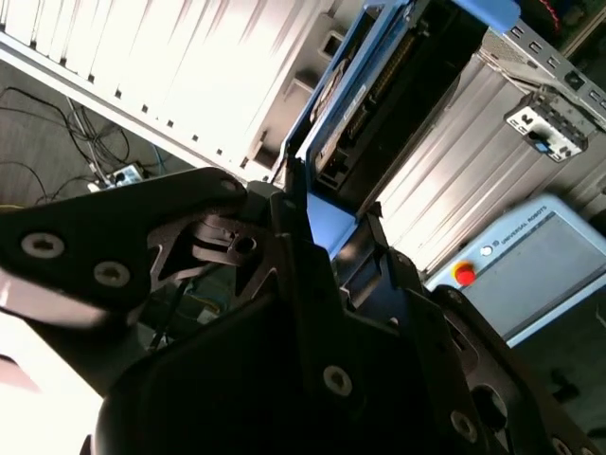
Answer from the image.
i need the depth for the spot at pixel (96,173)
146.7 cm
Between the spot at pixel (299,64) and the spot at pixel (380,105), which is at greater depth?
The spot at pixel (299,64)
Work out how far the spot at pixel (205,38) is from the camera's viewpoint.
48.1 cm
With the spot at pixel (246,22) as zero, what's the depth of the spot at pixel (442,265)?
17.1 cm
Report the depth value at the spot at pixel (93,304).
6.3 cm
